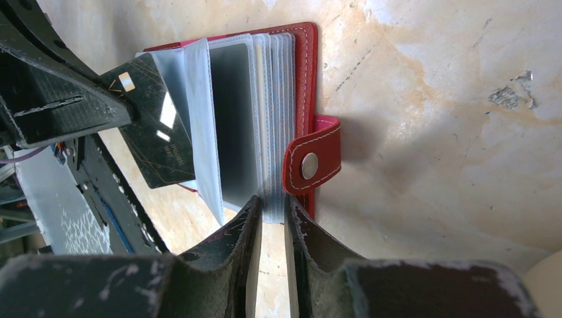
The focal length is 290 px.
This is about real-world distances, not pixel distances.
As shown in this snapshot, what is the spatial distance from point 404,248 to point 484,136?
56mm

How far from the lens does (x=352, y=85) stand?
12.2 centimetres

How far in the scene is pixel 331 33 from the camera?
12.3 cm

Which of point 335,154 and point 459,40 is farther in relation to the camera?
point 335,154

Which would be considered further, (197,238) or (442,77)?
(197,238)

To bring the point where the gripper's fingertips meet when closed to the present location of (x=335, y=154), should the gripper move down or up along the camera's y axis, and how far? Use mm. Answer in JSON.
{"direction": "up", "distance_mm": 23}

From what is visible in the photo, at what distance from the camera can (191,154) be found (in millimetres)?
190

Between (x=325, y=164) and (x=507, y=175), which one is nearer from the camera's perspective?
(x=507, y=175)

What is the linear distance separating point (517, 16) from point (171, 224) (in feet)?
0.878

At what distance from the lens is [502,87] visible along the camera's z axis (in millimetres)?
90

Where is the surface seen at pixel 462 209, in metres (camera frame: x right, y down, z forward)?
(0.067, 0.018, 0.105)

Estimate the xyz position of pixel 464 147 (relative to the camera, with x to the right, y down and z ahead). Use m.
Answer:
(0.065, -0.005, 0.100)

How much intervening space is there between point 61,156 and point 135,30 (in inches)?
13.08

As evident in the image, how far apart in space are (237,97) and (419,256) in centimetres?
10.9

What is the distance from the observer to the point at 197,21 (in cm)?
17.8

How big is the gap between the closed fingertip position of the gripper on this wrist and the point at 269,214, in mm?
8

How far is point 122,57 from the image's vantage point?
0.830 feet

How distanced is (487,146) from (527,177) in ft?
0.048

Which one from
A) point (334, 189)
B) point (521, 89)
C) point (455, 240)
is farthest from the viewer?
point (334, 189)

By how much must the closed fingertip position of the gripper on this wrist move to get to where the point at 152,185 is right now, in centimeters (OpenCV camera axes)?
(-9.2, -0.2, 6.4)

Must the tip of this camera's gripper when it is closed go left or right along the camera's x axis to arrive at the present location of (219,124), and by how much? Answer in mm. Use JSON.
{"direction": "left", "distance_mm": 30}

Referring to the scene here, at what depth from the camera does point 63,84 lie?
0.616ft

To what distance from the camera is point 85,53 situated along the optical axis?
309mm

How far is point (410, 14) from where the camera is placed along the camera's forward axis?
0.102 metres

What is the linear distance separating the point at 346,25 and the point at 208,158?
0.318 ft

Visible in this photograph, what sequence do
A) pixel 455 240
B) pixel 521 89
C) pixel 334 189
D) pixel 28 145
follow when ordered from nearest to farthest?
pixel 521 89 → pixel 455 240 → pixel 334 189 → pixel 28 145

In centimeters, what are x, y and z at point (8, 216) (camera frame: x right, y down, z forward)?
(-304.8, 62.5, 316.5)
